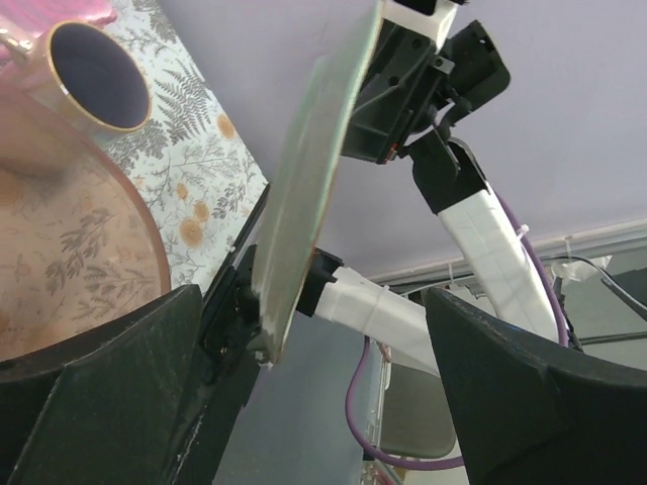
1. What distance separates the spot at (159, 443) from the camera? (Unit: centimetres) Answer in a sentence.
The spot at (159, 443) appears at a camera distance of 10.9 cm.
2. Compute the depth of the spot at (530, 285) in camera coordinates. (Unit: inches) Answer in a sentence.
The spot at (530, 285) lies at roughly 15.8 in from the camera.
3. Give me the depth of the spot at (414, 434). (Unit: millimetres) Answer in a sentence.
The depth of the spot at (414, 434) is 1399 mm.
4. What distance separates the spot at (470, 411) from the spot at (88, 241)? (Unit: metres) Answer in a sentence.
Measured point to point, the spot at (470, 411) and the spot at (88, 241) are 0.385 m apart.
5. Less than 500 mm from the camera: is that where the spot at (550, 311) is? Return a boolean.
true
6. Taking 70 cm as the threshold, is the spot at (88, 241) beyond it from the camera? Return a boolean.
false
